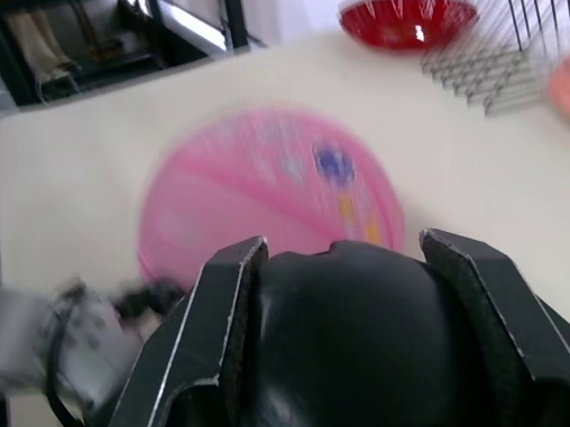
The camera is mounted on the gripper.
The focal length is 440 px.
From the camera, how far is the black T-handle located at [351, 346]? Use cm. 6.4
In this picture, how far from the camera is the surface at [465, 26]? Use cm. 69.0
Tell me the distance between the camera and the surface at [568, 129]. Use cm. 51.5
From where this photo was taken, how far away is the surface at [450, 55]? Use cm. 70.3
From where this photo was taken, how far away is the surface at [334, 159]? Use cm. 25.5
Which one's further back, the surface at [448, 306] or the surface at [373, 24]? surface at [373, 24]
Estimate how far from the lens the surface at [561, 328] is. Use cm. 5.9
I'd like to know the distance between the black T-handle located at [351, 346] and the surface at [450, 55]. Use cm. 74.4
